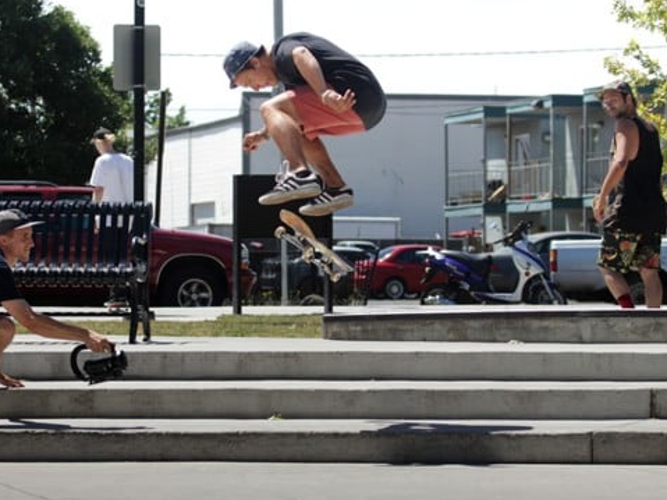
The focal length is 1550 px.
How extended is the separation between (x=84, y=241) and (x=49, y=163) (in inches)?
1461

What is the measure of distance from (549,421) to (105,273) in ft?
12.9

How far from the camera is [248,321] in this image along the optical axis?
45.2 feet

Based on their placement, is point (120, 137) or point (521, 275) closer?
point (521, 275)

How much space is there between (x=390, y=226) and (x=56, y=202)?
154 feet

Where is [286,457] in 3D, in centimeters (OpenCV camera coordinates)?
(-27, 118, 881)

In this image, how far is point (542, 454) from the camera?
8813mm

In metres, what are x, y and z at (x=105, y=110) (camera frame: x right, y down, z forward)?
(-7.47, -4.56, 50.59)

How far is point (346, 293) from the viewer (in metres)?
19.8

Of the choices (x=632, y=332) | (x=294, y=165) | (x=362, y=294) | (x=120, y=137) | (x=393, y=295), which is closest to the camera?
(x=294, y=165)

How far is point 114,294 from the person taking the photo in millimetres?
15141

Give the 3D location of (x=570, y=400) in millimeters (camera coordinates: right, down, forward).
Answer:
(1452, 922, 9537)

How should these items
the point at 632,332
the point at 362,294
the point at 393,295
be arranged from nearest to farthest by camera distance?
1. the point at 632,332
2. the point at 362,294
3. the point at 393,295

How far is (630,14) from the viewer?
1777cm

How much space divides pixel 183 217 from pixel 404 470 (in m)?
66.9

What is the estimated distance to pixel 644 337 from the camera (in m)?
11.6

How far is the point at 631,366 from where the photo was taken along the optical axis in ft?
33.7

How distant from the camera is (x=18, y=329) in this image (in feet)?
42.8

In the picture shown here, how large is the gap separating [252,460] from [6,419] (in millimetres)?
1716

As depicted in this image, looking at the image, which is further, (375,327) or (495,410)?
(375,327)

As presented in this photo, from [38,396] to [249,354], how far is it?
58.6 inches

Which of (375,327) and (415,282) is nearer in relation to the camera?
(375,327)

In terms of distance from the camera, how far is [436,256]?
22.7m
